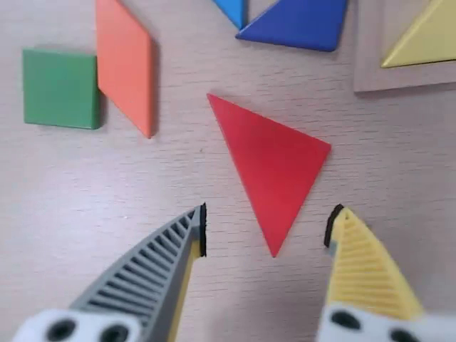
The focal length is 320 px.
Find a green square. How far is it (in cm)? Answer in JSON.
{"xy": [60, 87], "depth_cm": 15.7}
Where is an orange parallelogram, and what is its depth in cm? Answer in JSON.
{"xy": [125, 64], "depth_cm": 15.6}
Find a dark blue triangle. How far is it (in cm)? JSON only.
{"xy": [300, 21], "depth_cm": 14.8}
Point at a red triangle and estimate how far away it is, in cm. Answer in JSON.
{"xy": [275, 159], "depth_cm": 16.8}
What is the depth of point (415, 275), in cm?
19.0
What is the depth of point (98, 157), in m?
0.173
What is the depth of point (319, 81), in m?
0.162
